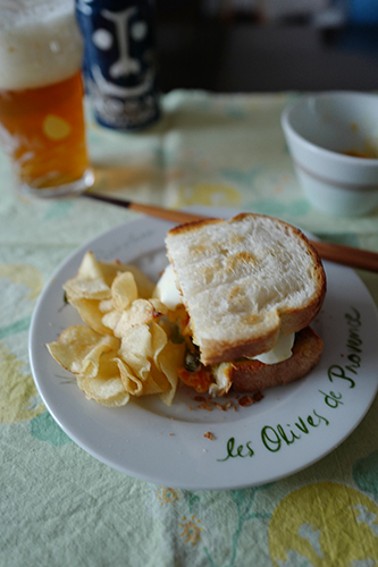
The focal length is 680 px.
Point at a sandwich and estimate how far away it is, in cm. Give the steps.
Location: (244, 302)
Opposite edges: (226, 220), (260, 390)
Span in the image = sqrt((260 - 226)^2 + (390 - 220)^2) = 173 px
True span: about 10.5 cm
Distance from the camera = focal length * true span / span in the image = 680 * 10.5 / 173 = 41.3 cm
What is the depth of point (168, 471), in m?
0.353
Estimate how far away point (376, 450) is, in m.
0.384
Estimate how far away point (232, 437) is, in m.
0.374
